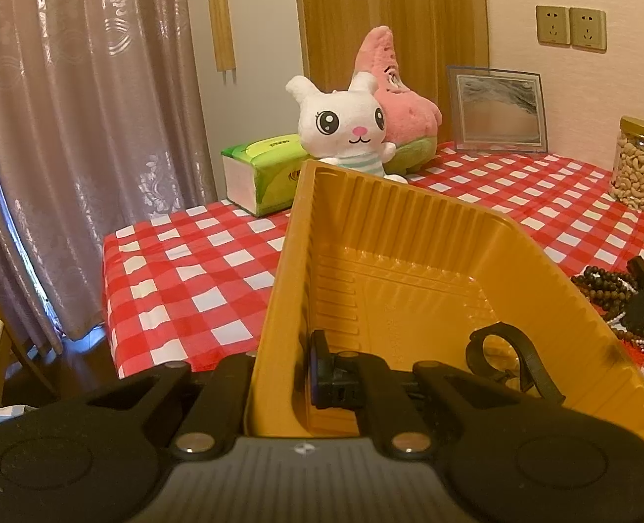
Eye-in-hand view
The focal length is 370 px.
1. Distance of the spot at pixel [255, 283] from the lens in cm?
34.3 cm.
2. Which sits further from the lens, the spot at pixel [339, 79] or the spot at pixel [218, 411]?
The spot at pixel [339, 79].
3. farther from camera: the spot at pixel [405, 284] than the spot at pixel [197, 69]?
No.
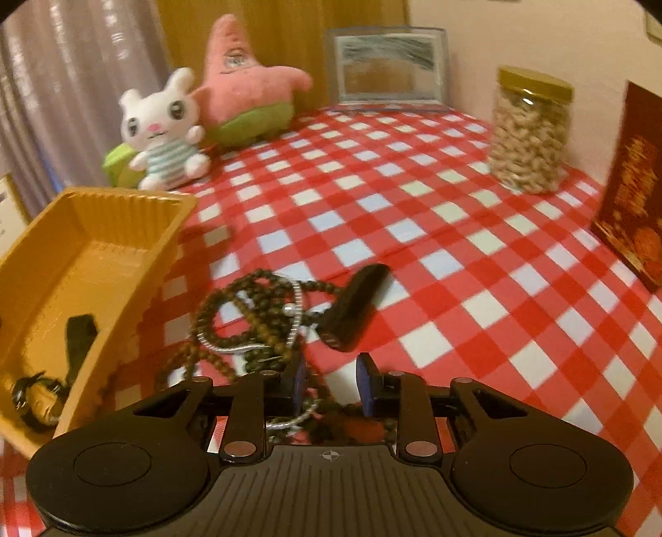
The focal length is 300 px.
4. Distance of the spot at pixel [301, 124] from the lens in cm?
51.2 cm.
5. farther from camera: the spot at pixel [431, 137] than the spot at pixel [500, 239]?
Yes.
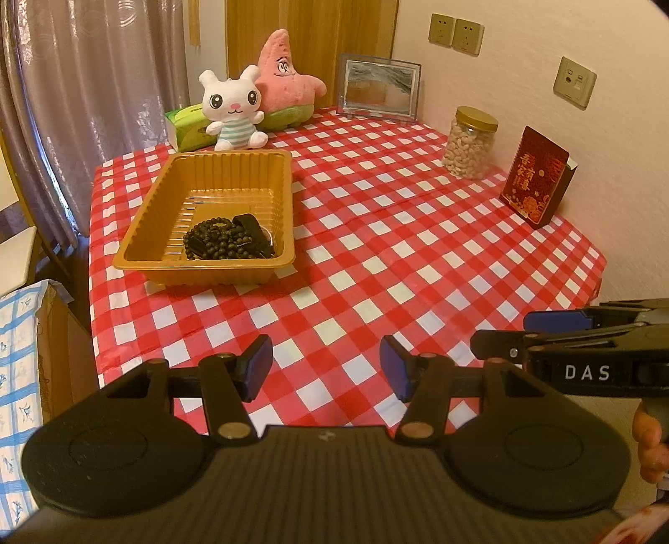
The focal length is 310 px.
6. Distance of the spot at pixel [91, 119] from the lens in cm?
102.9 cm.
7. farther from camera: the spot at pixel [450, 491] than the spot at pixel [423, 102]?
No.
